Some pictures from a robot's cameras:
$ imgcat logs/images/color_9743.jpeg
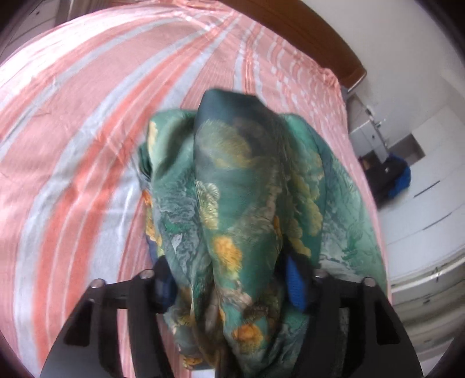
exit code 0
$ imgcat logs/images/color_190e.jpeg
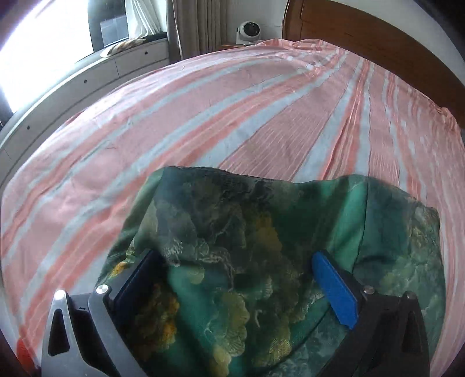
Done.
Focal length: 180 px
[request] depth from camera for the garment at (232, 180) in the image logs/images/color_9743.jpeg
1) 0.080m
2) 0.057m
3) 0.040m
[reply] 1
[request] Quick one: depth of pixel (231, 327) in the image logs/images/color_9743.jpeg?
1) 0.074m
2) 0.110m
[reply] 1
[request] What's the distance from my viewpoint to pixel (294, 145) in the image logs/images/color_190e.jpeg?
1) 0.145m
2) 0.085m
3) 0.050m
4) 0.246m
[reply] 4
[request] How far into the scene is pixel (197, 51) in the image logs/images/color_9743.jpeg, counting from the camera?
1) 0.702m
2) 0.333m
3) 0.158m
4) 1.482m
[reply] 2
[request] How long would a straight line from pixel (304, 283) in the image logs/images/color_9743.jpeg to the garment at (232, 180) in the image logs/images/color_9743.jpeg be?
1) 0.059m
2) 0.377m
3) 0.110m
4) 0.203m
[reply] 1
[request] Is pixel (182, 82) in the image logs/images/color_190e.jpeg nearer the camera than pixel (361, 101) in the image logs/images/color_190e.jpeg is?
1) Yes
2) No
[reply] 1
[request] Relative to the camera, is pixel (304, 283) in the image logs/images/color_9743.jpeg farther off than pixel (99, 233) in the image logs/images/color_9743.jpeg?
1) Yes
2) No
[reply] 2
